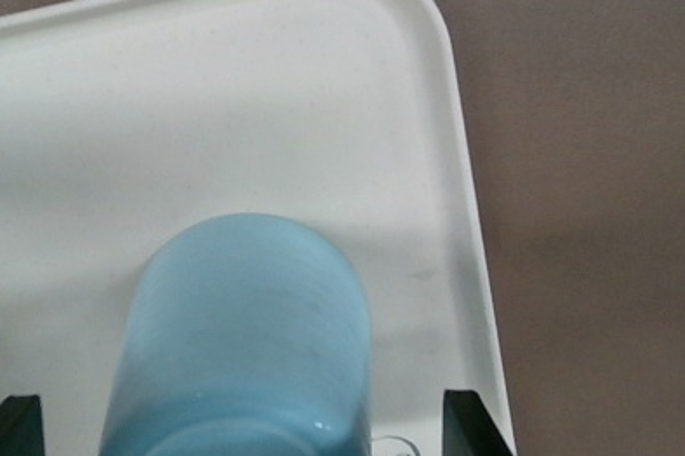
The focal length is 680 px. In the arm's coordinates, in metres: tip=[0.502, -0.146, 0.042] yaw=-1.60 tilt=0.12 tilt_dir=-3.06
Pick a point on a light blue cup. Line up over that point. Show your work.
Light blue cup: pixel (237, 394)
Where the gripper would land: (246, 405)
Offset right in the picture ~ 0.000 m
Offset up in the picture ~ 0.023 m
Picture right, in the arm's axes = (cos(yaw), sin(yaw)) = (cos(-1.60), sin(-1.60)) = (-0.029, -1.000)
Picture up, in the arm's axes = (-sin(yaw), cos(yaw)) = (1.000, -0.029)
Move = offset right * picture right + offset up * picture up = 0.000 * (-0.029, -1.000) + 0.023 * (1.000, -0.029) = (0.023, -0.001) m
New position = tip + move = (0.502, -0.146) + (0.023, -0.001) = (0.525, -0.147) m
Distance to move = sqrt(0.023**2 + (-0.001)**2) = 0.023 m
Lined up before the move (within 0.02 m)? 0.023 >= 0.02, so no
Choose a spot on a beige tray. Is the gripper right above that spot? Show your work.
Beige tray: pixel (247, 89)
Where the gripper would land: (246, 405)
Offset right in the picture ~ 0.001 m
Offset up in the picture ~ 0.071 m
Picture right, in the arm's axes = (cos(yaw), sin(yaw)) = (cos(-1.60), sin(-1.60)) = (-0.029, -1.000)
Picture up, in the arm's axes = (-sin(yaw), cos(yaw)) = (1.000, -0.029)
Move = offset right * picture right + offset up * picture up = 0.001 * (-0.029, -1.000) + 0.071 * (1.000, -0.029) = (0.071, -0.003) m
New position = tip + move = (0.502, -0.146) + (0.071, -0.003) = (0.573, -0.149) m
Distance to move = sqrt(0.071**2 + (-0.003)**2) = 0.071 m
Lined up (within 0.02 m)? 0.071 >= 0.02, so no
